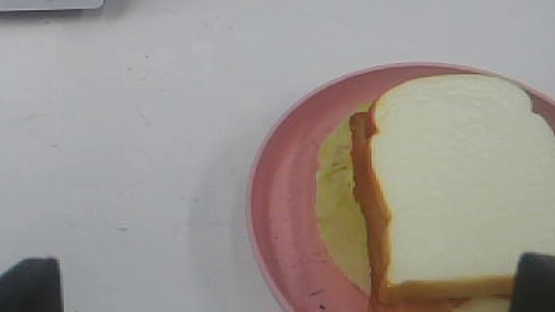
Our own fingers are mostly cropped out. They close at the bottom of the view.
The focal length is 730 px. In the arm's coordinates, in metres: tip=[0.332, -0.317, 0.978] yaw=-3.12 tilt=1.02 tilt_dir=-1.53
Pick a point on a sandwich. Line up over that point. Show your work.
Sandwich: at (477, 199)
Spot straight below the gripper: below the picture
Gap right in the picture ≈ 0.095 m
Gap up in the picture ≈ 0.141 m
Picture right, in the arm's axes = (cos(yaw), sin(yaw)) = (cos(-3.12), sin(-3.12)) = (-1.000, -0.022)
Picture up, in the arm's axes = (-sin(yaw), cos(yaw)) = (0.022, -1.000)
Move = gap right * picture right + gap up * picture up = 0.095 * (-1.000, -0.022) + 0.141 * (0.022, -1.000) = (-0.092, -0.143) m
New position = tip + move = (0.332, -0.317) + (-0.092, -0.143) = (0.240, -0.460) m
Length of the move = sqrt((-0.092)^2 + (-0.143)^2) = 0.170 m
Lined up to begin with (within 0.02 m)? 0.170 >= 0.02, so no
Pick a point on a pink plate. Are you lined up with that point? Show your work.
Pink plate: at (292, 235)
Spot straight below the gripper: below the picture
Gap right in the picture ≈ 0.002 m
Gap up in the picture ≈ 0.147 m
Picture right, in the arm's axes = (cos(yaw), sin(yaw)) = (cos(-3.12), sin(-3.12)) = (-1.000, -0.022)
Picture up, in the arm's axes = (-sin(yaw), cos(yaw)) = (0.022, -1.000)
Move = gap right * picture right + gap up * picture up = 0.002 * (-1.000, -0.022) + 0.147 * (0.022, -1.000) = (0.001, -0.147) m
New position = tip + move = (0.332, -0.317) + (0.001, -0.147) = (0.333, -0.464) m
Length of the move = sqrt(0.001^2 + (-0.147)^2) = 0.147 m
Lined up (within 0.02 m)? 0.147 >= 0.02, so no
